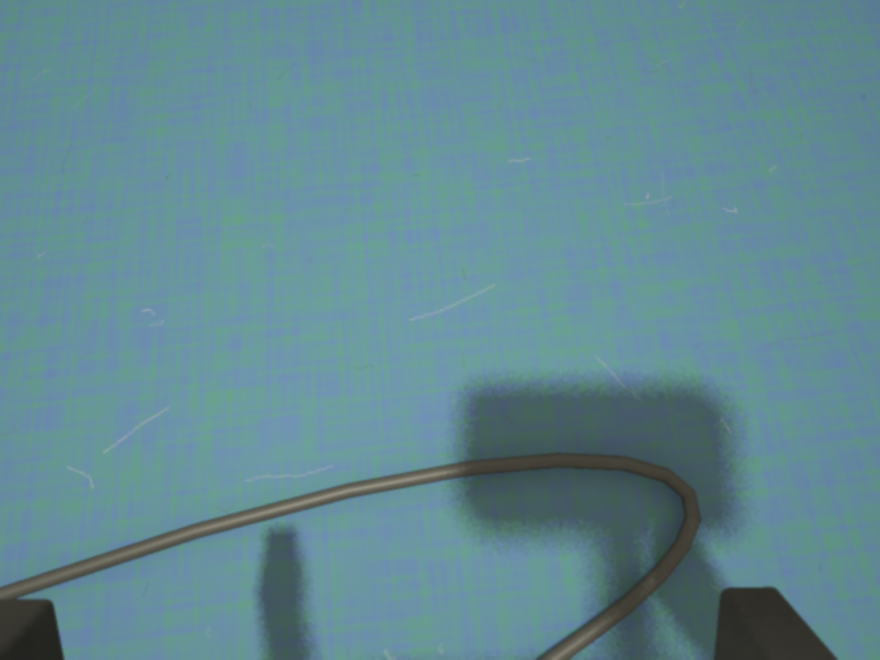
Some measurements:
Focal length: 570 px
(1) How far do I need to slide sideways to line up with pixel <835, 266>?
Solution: Right by 15.3 centimeters.
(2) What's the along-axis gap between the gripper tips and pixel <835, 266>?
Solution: 13.3 centimeters.
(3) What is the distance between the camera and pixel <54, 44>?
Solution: 25.7 centimeters.
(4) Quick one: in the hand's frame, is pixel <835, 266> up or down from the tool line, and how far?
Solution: Up by 4.7 centimeters.
